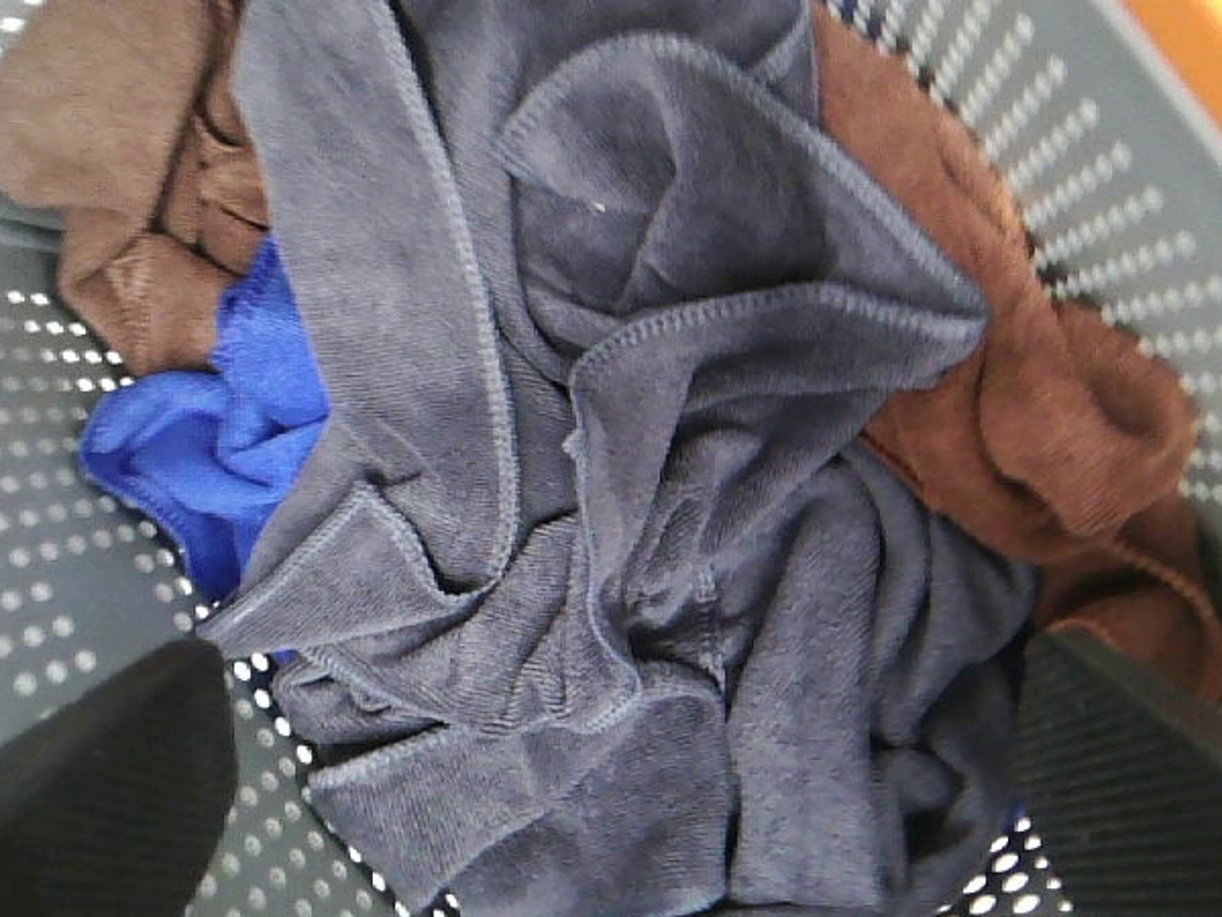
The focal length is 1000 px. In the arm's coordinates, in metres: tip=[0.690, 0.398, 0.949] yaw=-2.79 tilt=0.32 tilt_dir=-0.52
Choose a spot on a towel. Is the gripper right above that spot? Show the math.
Towel: pixel (648, 553)
Spot straight below the gripper: (736, 488)
Gap right in the image ~ -0.023 m
Gap up in the image ~ -0.017 m
Image right, in the arm's axes = (cos(yaw), sin(yaw)) = (cos(-2.79), sin(-2.79)) = (-0.939, -0.344)
Image up, in the arm's axes = (-sin(yaw), cos(yaw)) = (0.344, -0.939)
Move = gap right * image right + gap up * image up = -0.023 * (-0.939, -0.344) + (-0.017) * (0.344, -0.939) = (0.016, 0.024) m
Target = tip + move = (0.690, 0.398) + (0.016, 0.024) = (0.706, 0.422) m
Length of the move = sqrt(0.016**2 + 0.024**2) = 0.029 m
Lined up (within 0.02 m)? 0.029 >= 0.02, so no
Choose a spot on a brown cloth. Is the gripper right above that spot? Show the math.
Brown cloth: pixel (994, 386)
Spot straight below the gripper: (736, 488)
Gap right in the image ~ 0.063 m
Gap up in the image ~ 0.032 m
Image right, in the arm's axes = (cos(yaw), sin(yaw)) = (cos(-2.79), sin(-2.79)) = (-0.939, -0.344)
Image up, in the arm's axes = (-sin(yaw), cos(yaw)) = (0.344, -0.939)
Move = gap right * image right + gap up * image up = 0.063 * (-0.939, -0.344) + 0.032 * (0.344, -0.939) = (-0.048, -0.052) m
Target = tip + move = (0.690, 0.398) + (-0.048, -0.052) = (0.642, 0.346) m
Length of the move = sqrt((-0.048)**2 + (-0.052)**2) = 0.071 m
Lined up (within 0.02 m)? 0.071 >= 0.02, so no
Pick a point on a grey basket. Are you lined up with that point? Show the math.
Grey basket: pixel (37, 573)
Spot straight below the gripper: (736, 488)
Gap right in the image ~ -0.169 m
Gap up in the image ~ -0.019 m
Image right, in the arm's axes = (cos(yaw), sin(yaw)) = (cos(-2.79), sin(-2.79)) = (-0.939, -0.344)
Image up, in the arm's axes = (-sin(yaw), cos(yaw)) = (0.344, -0.939)
Move = gap right * image right + gap up * image up = -0.169 * (-0.939, -0.344) + (-0.019) * (0.344, -0.939) = (0.152, 0.076) m
Target = tip + move = (0.690, 0.398) + (0.152, 0.076) = (0.842, 0.474) m
Length of the move = sqrt(0.152**2 + 0.076**2) = 0.170 m
Lined up (within 0.02 m)? 0.170 >= 0.02, so no
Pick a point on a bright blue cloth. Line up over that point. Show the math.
Bright blue cloth: pixel (202, 447)
Spot straight below the gripper: (736, 488)
Gap right in the image ~ -0.155 m
Gap up in the image ~ 0.008 m
Image right, in the arm's axes = (cos(yaw), sin(yaw)) = (cos(-2.79), sin(-2.79)) = (-0.939, -0.344)
Image up, in the arm's axes = (-sin(yaw), cos(yaw)) = (0.344, -0.939)
Move = gap right * image right + gap up * image up = -0.155 * (-0.939, -0.344) + 0.008 * (0.344, -0.939) = (0.148, 0.046) m
Target = tip + move = (0.690, 0.398) + (0.148, 0.046) = (0.838, 0.444) m
Length of the move = sqrt(0.148**2 + 0.046**2) = 0.155 m
Lined up before the move (within 0.02 m)? 0.155 >= 0.02, so no
